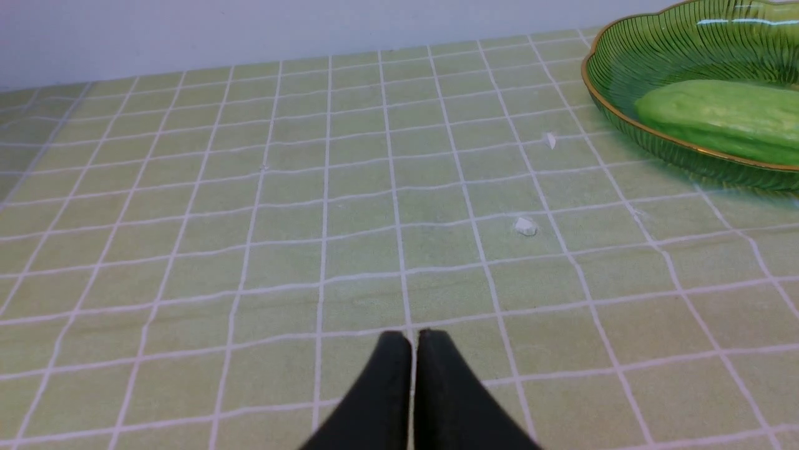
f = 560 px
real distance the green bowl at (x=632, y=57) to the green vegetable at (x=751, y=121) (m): 0.149
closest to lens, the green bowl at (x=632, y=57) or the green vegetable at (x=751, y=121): green vegetable
